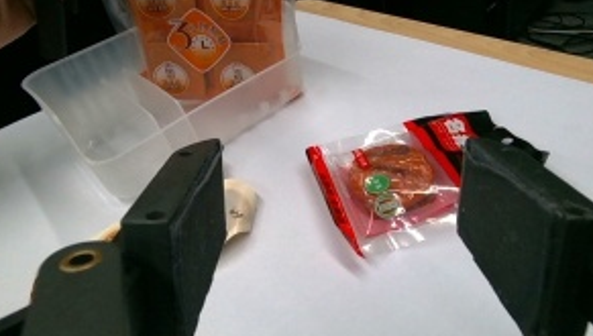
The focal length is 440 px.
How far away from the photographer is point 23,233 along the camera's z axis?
37.8 centimetres

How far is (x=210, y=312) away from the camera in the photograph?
28.0 centimetres

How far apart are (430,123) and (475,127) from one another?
0.035 metres

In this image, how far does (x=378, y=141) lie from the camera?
0.347 m

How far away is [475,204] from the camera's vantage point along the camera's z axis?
0.095 meters

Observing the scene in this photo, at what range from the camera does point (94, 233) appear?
0.359 m

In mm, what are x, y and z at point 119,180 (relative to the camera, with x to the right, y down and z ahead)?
(-143, 9, 359)

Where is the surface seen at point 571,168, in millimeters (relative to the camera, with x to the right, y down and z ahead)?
(193, 0, 306)

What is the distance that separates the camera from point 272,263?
0.299m

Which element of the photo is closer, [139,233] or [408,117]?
[139,233]

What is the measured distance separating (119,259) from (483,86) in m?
0.401

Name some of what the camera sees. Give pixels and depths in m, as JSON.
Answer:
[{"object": "bag", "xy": [202, 17], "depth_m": 0.412}, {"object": "snack pack", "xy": [398, 186], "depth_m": 0.298}, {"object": "bin", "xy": [127, 127], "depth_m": 0.470}]

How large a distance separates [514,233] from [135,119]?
1.481ft

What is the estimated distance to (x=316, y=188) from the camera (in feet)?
1.133

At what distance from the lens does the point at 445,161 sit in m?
0.312

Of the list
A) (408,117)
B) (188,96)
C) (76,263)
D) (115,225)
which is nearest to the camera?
(76,263)

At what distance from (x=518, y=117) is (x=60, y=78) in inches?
16.41

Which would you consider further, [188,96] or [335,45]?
[335,45]
